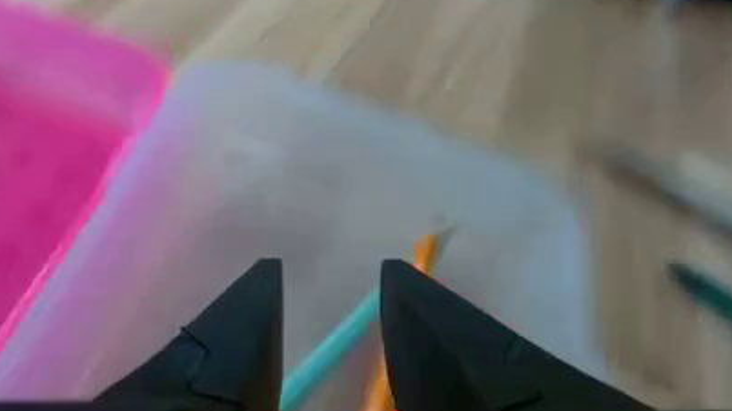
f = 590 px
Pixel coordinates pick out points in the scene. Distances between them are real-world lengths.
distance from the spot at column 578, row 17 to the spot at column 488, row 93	12.0 cm
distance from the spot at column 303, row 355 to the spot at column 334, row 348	1.0 cm
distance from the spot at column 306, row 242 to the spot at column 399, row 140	7.2 cm
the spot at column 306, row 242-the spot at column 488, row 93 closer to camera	The spot at column 306, row 242
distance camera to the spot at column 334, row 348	18.0 cm
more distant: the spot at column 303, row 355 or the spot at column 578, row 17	The spot at column 578, row 17
